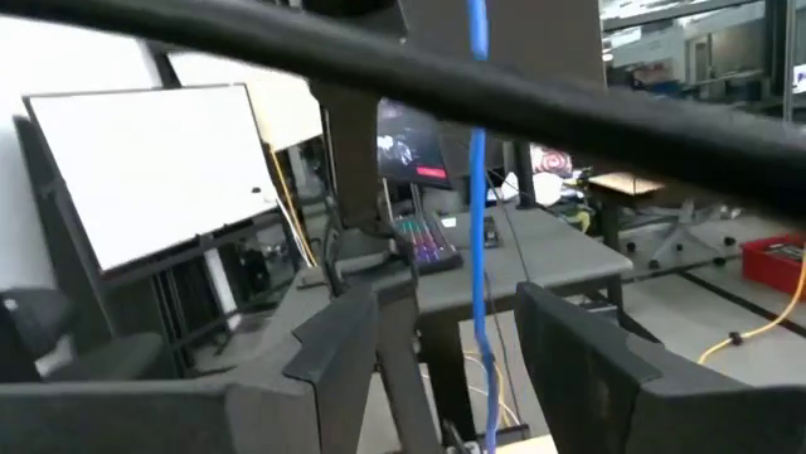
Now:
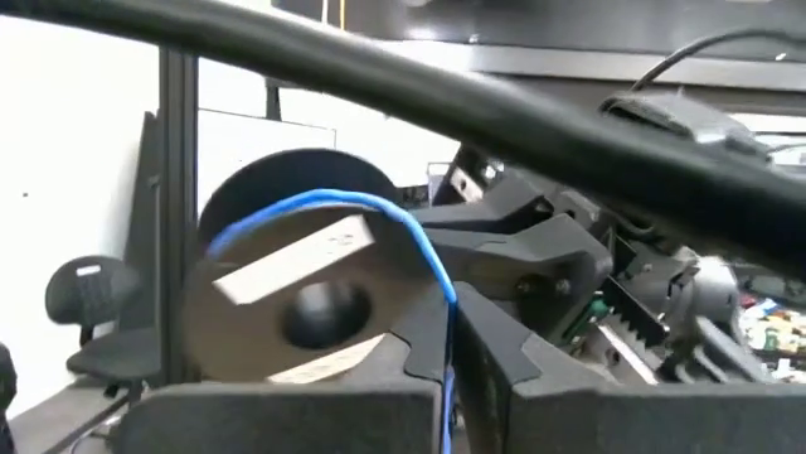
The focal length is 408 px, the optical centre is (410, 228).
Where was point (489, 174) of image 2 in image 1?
out of view
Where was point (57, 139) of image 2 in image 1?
out of view
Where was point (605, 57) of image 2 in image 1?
out of view
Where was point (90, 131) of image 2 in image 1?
out of view
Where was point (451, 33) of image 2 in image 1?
out of view
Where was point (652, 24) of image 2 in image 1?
out of view
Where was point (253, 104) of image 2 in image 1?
[143, 76]
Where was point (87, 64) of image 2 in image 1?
out of view
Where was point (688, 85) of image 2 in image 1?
out of view
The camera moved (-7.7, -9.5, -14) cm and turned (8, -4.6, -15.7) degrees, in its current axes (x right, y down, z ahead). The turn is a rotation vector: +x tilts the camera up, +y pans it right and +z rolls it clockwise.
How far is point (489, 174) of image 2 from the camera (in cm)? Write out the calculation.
In image 1: out of view, so can't triangulate
Estimated depth ≈ 22.7 cm
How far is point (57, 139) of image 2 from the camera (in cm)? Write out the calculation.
In image 1: out of view, so can't triangulate
Estimated depth ≈ 213.1 cm
